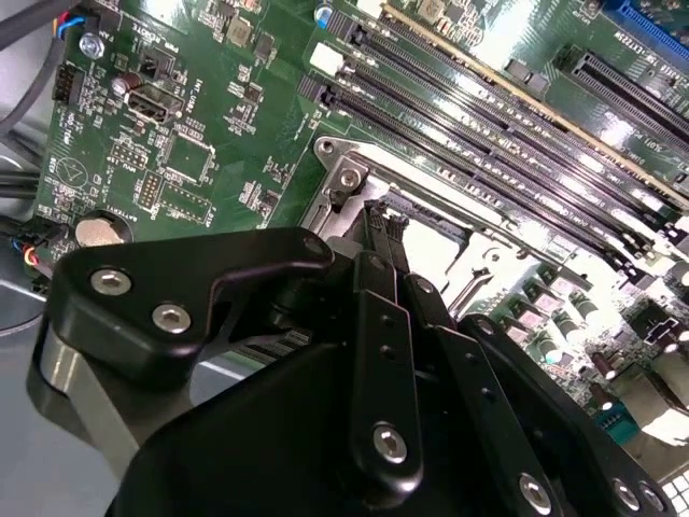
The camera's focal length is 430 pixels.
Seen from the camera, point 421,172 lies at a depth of seven inches.
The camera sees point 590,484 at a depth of three inches.
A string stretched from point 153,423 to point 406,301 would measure three inches.
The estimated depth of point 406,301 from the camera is five inches.
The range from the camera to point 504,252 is seven inches.
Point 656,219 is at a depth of six inches.
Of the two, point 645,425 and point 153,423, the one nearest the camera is point 153,423.
